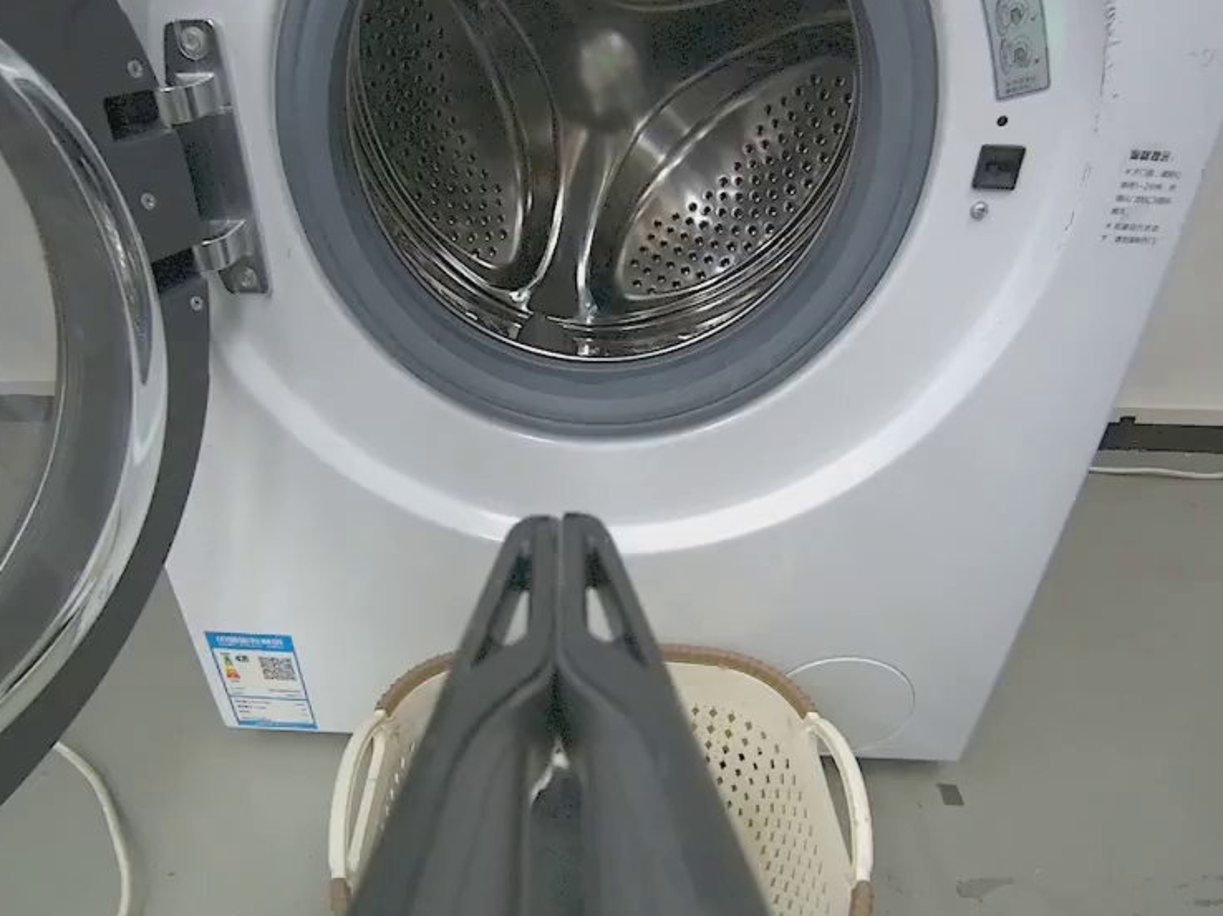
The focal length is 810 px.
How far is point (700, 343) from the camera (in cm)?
49.4
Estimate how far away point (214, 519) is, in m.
0.543
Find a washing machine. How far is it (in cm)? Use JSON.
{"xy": [751, 345], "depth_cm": 47.3}
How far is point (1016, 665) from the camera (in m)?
0.762
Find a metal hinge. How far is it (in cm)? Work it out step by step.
Position in the image: (198, 113)
Edges: (180, 20), (233, 291)
Size in pixels = √((233 - 180)² + (291 - 20)²) = 276 px
Real size ≈ 13.8 cm
Depth = focal length · real size / size in pixels = 810 · 13.8 / 276 = 40.5 cm
